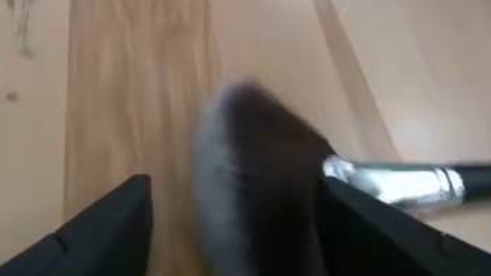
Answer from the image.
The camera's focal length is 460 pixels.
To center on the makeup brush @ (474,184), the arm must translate right.
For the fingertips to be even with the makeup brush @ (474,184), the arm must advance 1 in.
